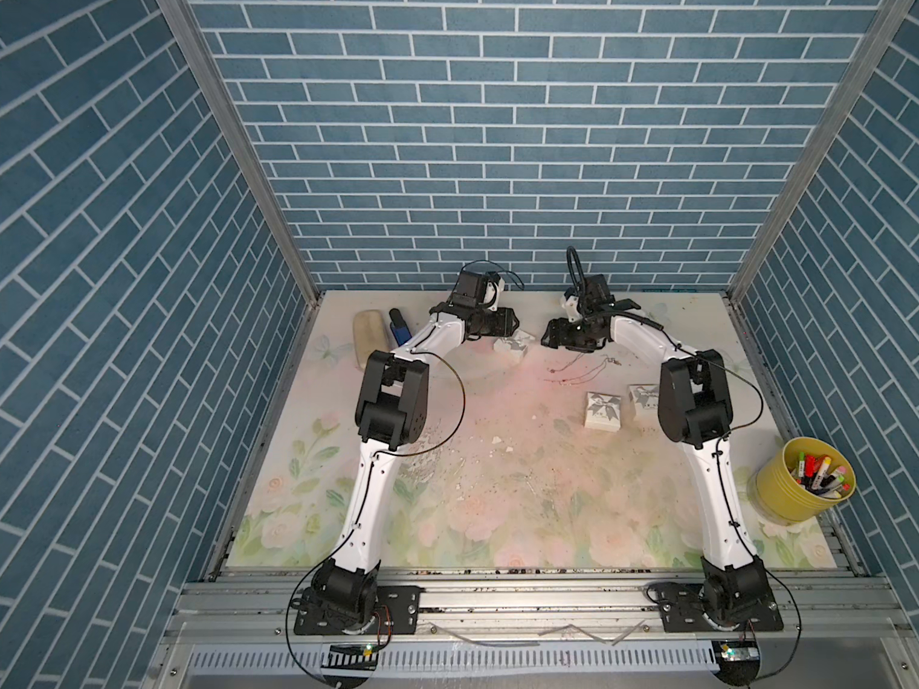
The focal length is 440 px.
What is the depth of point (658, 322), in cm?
119.0
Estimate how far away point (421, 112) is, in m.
0.892
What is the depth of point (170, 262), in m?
0.742
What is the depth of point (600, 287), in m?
0.907
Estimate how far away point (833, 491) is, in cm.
74.9
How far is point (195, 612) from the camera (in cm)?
75.6
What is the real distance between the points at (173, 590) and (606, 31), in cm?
121.7
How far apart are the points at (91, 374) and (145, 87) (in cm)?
45.0
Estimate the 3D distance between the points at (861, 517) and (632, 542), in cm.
44.5
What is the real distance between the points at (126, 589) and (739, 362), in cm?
126.3
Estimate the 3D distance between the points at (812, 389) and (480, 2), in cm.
101.1
